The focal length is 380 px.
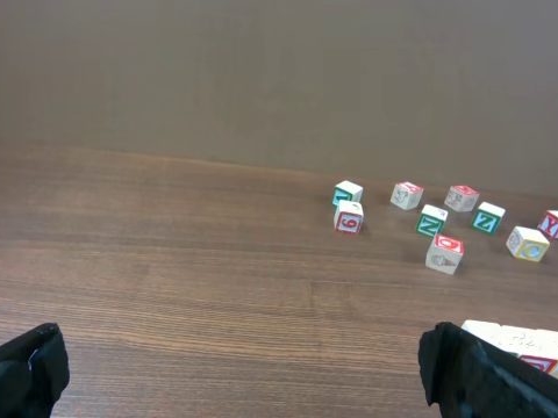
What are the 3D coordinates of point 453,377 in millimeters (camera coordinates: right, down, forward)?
(40, 39, 90)

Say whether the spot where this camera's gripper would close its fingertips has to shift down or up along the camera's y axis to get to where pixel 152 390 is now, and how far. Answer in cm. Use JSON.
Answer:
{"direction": "down", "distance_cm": 9.3}

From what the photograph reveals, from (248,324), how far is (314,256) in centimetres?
13.0

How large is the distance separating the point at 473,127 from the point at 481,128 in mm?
14

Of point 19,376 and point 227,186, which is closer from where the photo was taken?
point 19,376

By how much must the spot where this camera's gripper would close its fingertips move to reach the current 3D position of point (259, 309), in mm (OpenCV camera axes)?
(-10, 57, 247)

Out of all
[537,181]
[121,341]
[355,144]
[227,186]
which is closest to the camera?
[121,341]

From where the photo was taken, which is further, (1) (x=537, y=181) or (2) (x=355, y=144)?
(1) (x=537, y=181)

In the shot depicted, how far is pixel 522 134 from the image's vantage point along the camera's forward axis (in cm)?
62.7

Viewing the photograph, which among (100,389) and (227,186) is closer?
(100,389)

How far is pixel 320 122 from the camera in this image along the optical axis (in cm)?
59.7

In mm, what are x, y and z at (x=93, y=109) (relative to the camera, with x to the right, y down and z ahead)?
(-289, -155, 566)

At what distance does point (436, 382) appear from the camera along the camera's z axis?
0.097 metres

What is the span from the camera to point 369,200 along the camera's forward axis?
1.873 ft

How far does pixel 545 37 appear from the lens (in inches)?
21.92

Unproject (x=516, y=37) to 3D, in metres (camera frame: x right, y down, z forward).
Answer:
(0.333, -0.242, 0.554)

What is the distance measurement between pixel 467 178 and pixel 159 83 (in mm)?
528

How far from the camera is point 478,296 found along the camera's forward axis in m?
0.409

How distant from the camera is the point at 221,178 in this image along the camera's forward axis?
0.564 meters

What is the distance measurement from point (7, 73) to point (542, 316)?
2.467 feet

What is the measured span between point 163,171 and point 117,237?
0.178 m

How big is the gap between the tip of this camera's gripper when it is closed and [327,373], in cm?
22.5

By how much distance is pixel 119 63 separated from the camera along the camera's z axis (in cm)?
53.6

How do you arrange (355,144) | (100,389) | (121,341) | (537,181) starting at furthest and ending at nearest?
(537,181)
(355,144)
(121,341)
(100,389)

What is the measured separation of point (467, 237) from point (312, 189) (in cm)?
21.9

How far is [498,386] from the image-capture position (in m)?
0.074

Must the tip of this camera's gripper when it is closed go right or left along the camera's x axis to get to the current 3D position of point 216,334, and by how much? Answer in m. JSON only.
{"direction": "left", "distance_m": 0.044}
